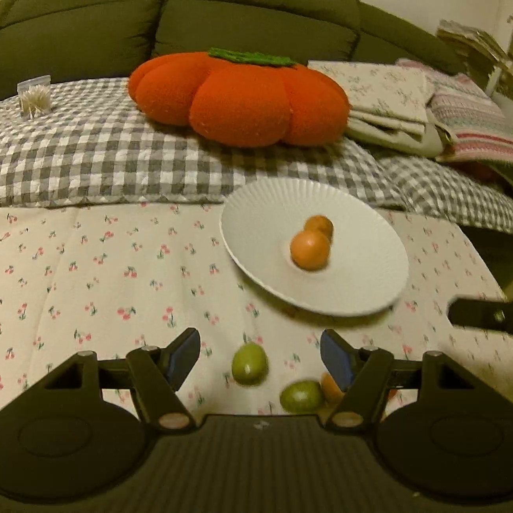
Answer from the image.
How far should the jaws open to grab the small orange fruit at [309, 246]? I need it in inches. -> 1.6in
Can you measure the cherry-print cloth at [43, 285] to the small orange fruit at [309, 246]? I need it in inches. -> 10.9in
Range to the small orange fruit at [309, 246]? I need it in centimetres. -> 29.5cm
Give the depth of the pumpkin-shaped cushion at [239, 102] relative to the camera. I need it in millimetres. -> 312mm
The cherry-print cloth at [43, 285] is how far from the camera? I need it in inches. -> 9.3in
